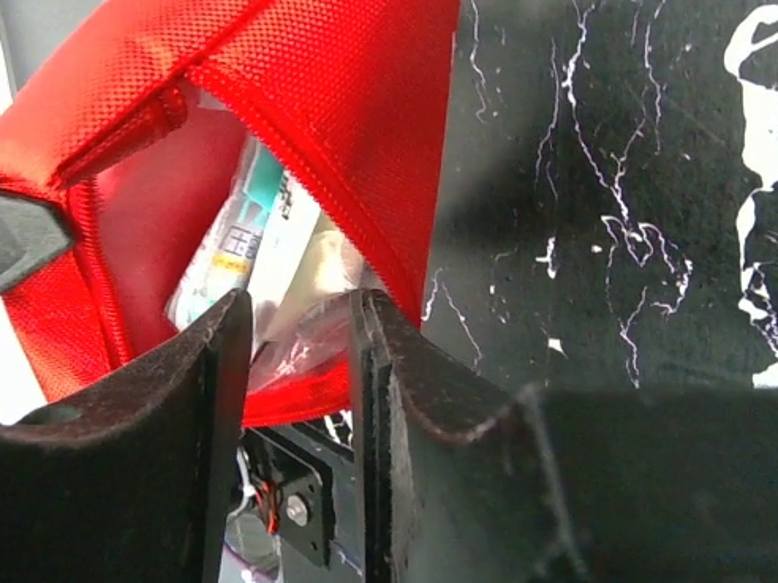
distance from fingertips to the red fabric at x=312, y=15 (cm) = 7
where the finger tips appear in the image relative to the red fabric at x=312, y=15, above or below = below
